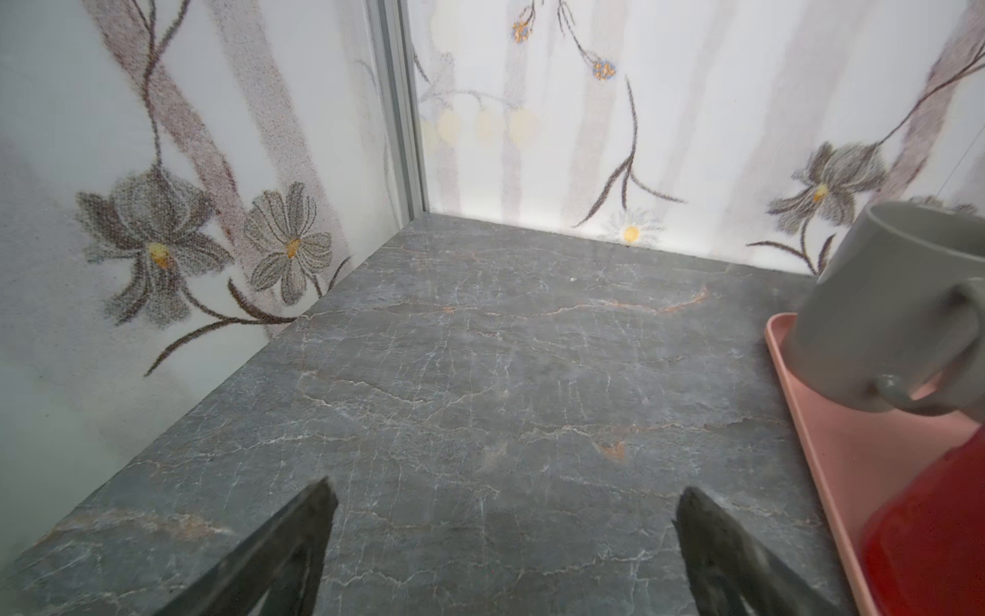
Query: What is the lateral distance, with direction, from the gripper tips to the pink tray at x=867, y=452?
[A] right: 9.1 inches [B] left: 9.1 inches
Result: [A]
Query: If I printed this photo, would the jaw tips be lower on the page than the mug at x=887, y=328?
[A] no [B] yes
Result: [B]
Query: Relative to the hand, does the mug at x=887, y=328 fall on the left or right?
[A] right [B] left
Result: [A]
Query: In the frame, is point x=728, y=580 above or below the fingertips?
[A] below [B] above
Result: [A]
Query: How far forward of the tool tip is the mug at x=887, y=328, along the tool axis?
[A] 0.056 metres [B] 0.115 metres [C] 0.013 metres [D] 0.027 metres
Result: [B]
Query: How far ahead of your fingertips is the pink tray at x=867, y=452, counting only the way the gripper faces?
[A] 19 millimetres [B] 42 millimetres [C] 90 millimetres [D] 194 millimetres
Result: [C]
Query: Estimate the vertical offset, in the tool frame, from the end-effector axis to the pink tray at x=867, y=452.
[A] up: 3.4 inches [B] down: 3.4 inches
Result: [B]
